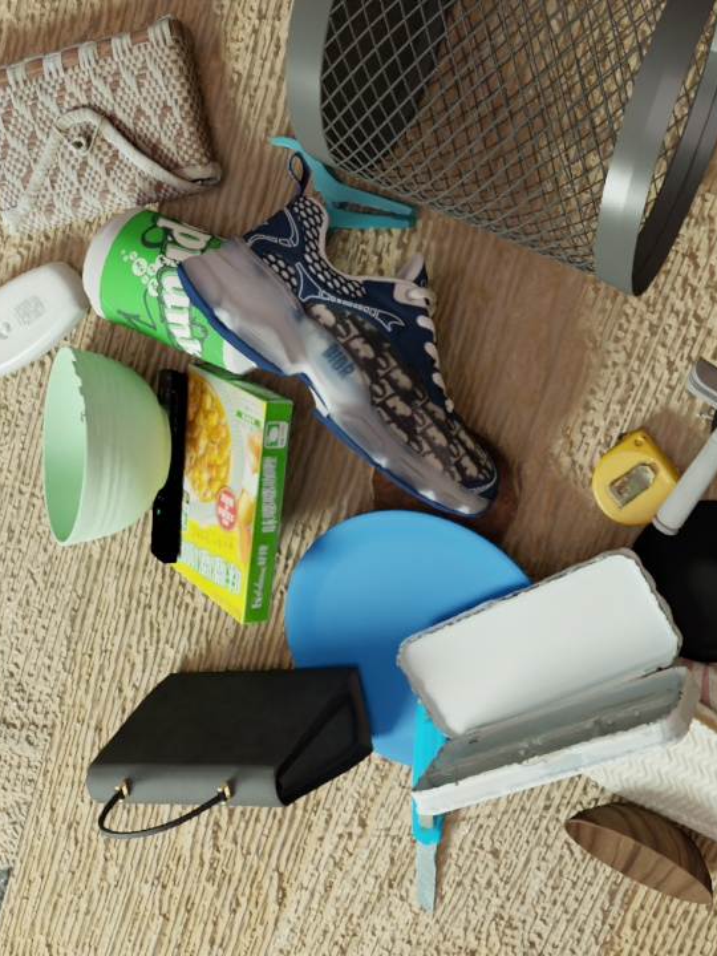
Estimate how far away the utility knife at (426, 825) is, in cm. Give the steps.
Opposite edges: (428, 714), (422, 907)
Real size across the line of sight ≈ 15.4 cm
Size in pixels = √((428 − 422)² + (907 − 714)²) = 193 px
Focal length ≈ 1220 px
Depth = focal length × real size ÷ size in pixels = 1220 × 15.4 ÷ 193 = 97.3 cm
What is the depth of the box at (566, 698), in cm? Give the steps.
Opposite edges: (414, 784), (698, 696)
Real size across the line of sight ≈ 20.5 cm
Size in pixels = √((698 − 414)² + (784 − 696)²) = 297 px
Depth = focal length × real size ÷ size in pixels = 1220 × 20.5 ÷ 297 = 84.2 cm
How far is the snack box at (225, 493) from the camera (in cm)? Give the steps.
Opposite edges: (244, 380), (227, 613)
Real size across the line of sight ≈ 17.6 cm
Size in pixels = √((244 − 227)² + (613 − 380)²) = 234 px
Depth = focal length × real size ÷ size in pixels = 1220 × 17.6 ÷ 234 = 91.8 cm
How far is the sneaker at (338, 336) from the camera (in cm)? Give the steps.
Opposite edges: (195, 255), (490, 508)
Real size across the line of sight ≈ 26.4 cm
Size in pixels = √((490 − 195)² + (508 − 255)²) = 389 px
Depth = focal length × real size ÷ size in pixels = 1220 × 26.4 ÷ 389 = 82.8 cm
